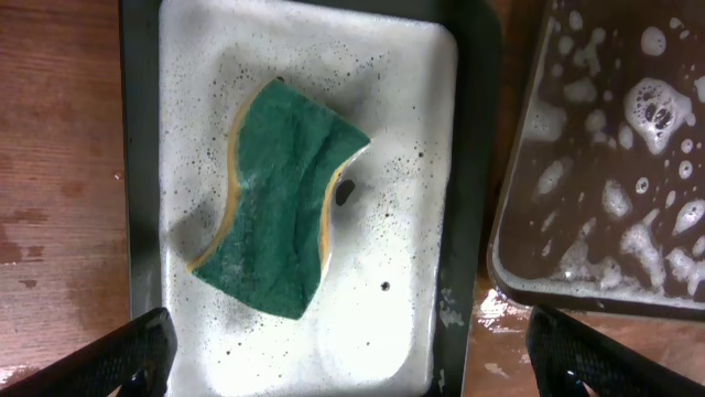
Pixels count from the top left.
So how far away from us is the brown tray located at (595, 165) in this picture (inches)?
about 10.8 in
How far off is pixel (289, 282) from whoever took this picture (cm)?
about 19.4 cm
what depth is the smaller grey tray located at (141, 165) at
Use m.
about 0.182 m
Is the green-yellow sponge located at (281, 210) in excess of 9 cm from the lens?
yes
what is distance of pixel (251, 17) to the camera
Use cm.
about 19.4 cm
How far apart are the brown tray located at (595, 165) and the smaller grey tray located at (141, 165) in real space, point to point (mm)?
about 309 mm
